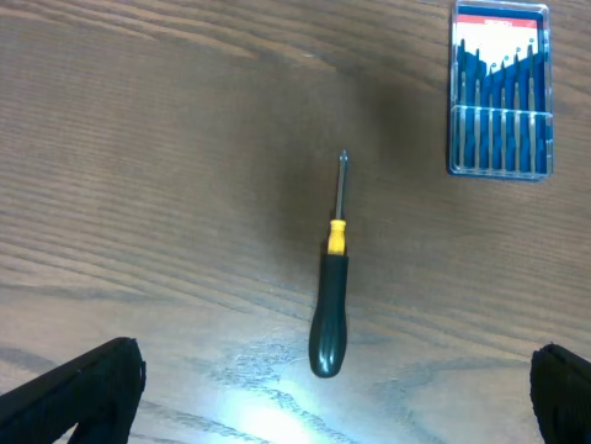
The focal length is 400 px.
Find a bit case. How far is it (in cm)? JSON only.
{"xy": [501, 146], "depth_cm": 28.0}
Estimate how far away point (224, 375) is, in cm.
26.0
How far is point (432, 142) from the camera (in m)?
0.288
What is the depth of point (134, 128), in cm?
28.4
